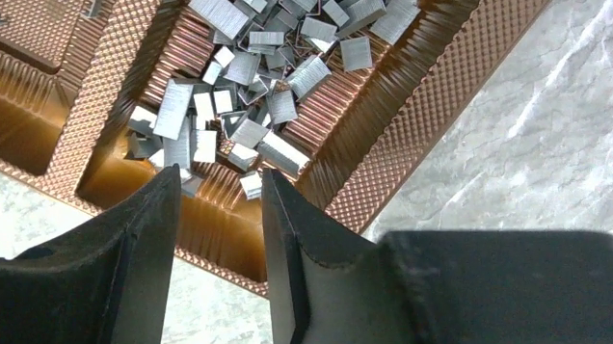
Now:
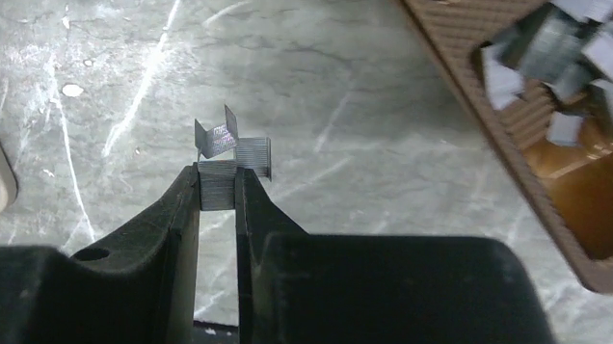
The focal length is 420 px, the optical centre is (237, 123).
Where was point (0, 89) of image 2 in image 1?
out of view
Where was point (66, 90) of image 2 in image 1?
out of view
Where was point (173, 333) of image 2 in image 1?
on the gripper
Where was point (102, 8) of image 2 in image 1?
out of view
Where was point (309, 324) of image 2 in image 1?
on the gripper
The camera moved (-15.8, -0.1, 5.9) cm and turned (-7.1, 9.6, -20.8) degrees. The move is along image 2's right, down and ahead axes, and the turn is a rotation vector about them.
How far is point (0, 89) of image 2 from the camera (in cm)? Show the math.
Same point in image 1: out of view, so can't triangulate
Depth by eye ≈ 17.8 cm
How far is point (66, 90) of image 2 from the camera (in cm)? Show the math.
Same point in image 1: out of view, so can't triangulate
Depth by eye ≈ 17.5 cm
